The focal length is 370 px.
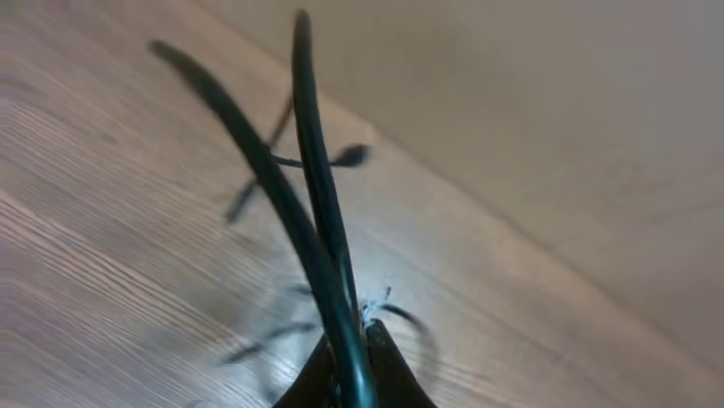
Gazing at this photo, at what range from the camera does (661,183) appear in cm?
44.8

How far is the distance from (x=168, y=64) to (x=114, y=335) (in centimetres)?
37.6

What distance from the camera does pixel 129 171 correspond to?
480mm

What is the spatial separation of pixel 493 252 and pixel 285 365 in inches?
14.89

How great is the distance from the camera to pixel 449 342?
1.821 feet

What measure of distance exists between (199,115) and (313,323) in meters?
0.34

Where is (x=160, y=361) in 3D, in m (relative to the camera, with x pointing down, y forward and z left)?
(0.186, 0.431, 0.237)

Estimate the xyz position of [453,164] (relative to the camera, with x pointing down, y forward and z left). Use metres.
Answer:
(-0.065, 0.604, -0.149)

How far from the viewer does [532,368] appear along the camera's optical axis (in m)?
0.59

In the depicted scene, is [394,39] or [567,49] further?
[394,39]

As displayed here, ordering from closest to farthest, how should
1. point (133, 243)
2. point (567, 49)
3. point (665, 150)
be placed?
point (567, 49)
point (665, 150)
point (133, 243)

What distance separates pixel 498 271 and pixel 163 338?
505 mm

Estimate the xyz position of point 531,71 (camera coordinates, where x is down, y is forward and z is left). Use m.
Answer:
(-0.149, 0.410, -0.190)

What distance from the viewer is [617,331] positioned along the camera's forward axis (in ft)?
2.18

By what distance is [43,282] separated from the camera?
417 mm

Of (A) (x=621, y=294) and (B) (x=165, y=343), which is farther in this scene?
(A) (x=621, y=294)

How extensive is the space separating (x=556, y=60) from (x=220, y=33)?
48.4cm

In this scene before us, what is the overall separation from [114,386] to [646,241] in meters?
0.73

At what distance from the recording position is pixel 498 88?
17.64 inches

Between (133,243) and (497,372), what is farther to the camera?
(497,372)

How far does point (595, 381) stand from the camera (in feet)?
2.03

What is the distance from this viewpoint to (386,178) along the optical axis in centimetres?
60.1

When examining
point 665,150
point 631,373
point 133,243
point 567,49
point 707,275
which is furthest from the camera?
point 631,373
